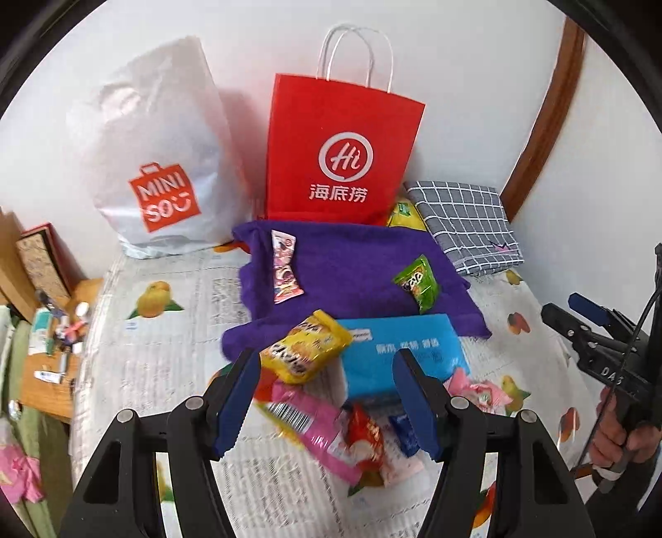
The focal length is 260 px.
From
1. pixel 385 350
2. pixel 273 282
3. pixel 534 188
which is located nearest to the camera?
pixel 385 350

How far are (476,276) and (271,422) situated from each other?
0.465m

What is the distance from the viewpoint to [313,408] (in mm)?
188

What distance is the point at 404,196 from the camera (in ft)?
1.687

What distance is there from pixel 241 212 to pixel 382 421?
351mm

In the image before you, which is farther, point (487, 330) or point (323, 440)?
point (487, 330)

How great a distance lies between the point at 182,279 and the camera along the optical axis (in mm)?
331

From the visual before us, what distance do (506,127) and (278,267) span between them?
657 millimetres

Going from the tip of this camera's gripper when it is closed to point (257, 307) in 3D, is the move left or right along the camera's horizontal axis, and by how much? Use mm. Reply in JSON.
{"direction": "left", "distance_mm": 79}

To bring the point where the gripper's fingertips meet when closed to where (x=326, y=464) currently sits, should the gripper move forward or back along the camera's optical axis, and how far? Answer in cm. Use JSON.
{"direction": "forward", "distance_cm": 3.1}

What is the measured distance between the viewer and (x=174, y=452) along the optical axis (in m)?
0.049

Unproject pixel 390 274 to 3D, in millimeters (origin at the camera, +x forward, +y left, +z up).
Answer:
(411, -106, 22)

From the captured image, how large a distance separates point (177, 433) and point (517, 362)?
47.1 centimetres

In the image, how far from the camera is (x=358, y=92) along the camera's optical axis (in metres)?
0.268

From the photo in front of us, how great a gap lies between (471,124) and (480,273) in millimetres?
347

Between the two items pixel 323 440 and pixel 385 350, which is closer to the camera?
pixel 323 440

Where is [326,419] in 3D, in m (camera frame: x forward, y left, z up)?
(0.185, 0.000, -0.106)

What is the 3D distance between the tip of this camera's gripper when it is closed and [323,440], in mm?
93

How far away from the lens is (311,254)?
409mm

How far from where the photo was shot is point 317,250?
0.418m

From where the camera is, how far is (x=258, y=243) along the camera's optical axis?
36.3cm

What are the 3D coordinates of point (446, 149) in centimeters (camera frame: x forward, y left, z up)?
(47.3, -27.6, 31.6)

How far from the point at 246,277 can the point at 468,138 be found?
570 mm

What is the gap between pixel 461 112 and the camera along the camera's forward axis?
40.0cm

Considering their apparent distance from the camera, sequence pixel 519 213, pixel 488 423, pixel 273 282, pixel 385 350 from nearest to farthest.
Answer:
pixel 488 423
pixel 385 350
pixel 273 282
pixel 519 213

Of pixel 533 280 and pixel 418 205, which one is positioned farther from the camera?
pixel 533 280

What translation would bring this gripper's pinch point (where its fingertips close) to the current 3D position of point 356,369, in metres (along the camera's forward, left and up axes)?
(0.100, -0.029, -0.042)
